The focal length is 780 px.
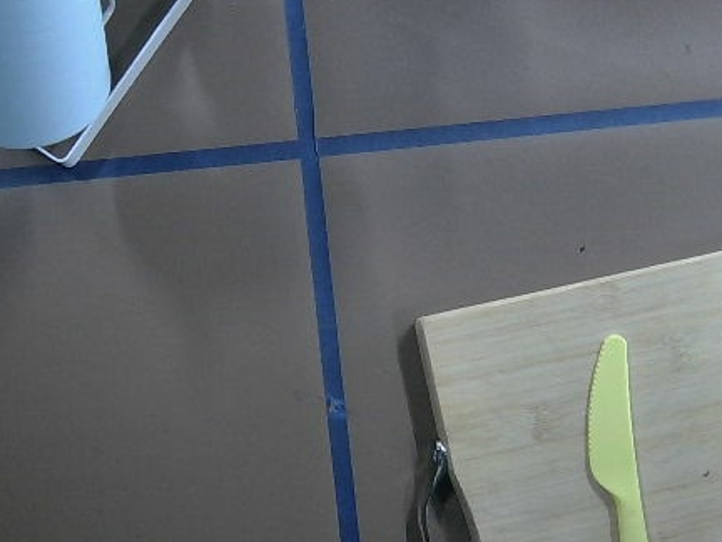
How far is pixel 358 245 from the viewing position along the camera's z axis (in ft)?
1.321

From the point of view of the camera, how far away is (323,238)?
1.317 feet

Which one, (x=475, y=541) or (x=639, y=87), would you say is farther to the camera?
(x=639, y=87)

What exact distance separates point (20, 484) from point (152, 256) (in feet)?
0.432

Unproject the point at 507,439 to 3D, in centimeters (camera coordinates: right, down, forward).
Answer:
(7.2, 8.3, 38.8)

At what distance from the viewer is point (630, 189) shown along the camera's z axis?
1.374ft

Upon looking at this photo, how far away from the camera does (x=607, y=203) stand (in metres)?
0.417

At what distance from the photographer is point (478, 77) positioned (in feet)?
1.365

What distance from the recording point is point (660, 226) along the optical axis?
419 millimetres

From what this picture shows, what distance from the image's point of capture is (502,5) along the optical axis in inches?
16.54

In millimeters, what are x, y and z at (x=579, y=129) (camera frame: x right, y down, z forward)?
(114, -74, 419)

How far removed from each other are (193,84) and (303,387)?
0.166 m

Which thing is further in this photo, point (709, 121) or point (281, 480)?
point (709, 121)

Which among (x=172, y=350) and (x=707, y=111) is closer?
(x=172, y=350)

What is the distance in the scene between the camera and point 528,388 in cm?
39.1

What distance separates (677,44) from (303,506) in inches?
12.25

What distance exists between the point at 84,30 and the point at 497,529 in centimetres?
29.2

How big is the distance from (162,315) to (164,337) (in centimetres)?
1.1

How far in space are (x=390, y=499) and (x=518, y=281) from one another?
13.0 cm

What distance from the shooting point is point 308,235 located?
401 mm

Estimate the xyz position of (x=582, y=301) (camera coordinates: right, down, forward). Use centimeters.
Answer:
(11.0, 1.6, 39.8)
